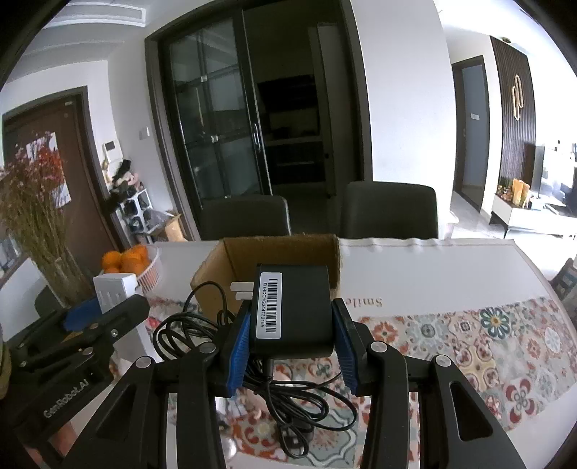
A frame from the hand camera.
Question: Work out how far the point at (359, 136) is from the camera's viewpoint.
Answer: Around 1271 millimeters.

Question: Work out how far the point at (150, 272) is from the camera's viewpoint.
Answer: Around 554 millimeters.

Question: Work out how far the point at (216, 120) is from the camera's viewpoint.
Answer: Around 1389 millimeters.

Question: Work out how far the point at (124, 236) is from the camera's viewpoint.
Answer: Around 1712 millimeters.

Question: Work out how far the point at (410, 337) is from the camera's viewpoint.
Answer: Around 351 millimeters.

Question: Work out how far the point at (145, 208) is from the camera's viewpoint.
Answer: Around 1672 millimeters.

